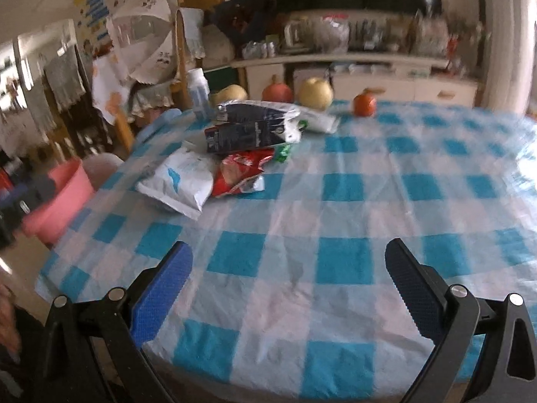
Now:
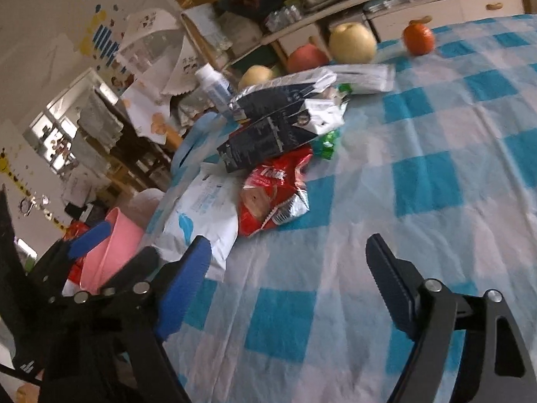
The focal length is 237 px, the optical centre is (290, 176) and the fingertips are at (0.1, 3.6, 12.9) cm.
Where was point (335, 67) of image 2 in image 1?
[299, 107]
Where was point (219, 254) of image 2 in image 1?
[197, 200]
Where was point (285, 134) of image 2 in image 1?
[264, 136]
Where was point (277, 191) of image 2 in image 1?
[248, 169]
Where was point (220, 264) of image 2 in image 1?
[198, 206]
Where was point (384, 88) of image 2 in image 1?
[328, 130]
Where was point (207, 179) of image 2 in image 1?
[189, 153]
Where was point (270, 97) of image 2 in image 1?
[251, 112]
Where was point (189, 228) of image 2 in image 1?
[177, 178]
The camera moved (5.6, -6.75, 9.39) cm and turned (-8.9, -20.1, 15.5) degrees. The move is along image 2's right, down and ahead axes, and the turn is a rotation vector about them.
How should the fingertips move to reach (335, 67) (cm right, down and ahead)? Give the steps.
In image 1: (299, 107)
Lens distortion: too large to triangulate
Depth ≈ 30.6 cm
Right of the camera ≈ 6.4 cm
Down from the camera ≈ -15.5 cm
From the fingertips = (right, down, depth) - fingertips = (6.4, -15.5, 30.6) - (0.1, 3.6, 12.9) = (6.3, -19.1, 17.7) cm
Between the fingers? no
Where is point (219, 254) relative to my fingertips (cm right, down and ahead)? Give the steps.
In image 1: (197, 200)
Lens distortion: small
Without the rotation = (197, 200) rotated by (8.9, 20.1, -15.5) degrees = (288, 174)
Parallax in y = 174 - 254 = -80 px
Pixels from centre = 174 - 176 = -2 px
Depth = (focal length · move down - pixels from centre · move ahead) / parallax = (237 · (-6.75) - (-2) · 9.39) / (-80) = (-1599.75 - (-18.78)) / (-80) = -1580.97 / (-80) = 19.8 cm
Right of the camera ≈ -6.4 cm
Down from the camera ≈ 7.0 cm
From the fingertips = (right, down, depth) - fingertips = (-6.4, 7.0, 19.8) - (0.1, 3.6, 12.9) = (-6.5, 3.4, 6.9) cm
Between the fingers? no
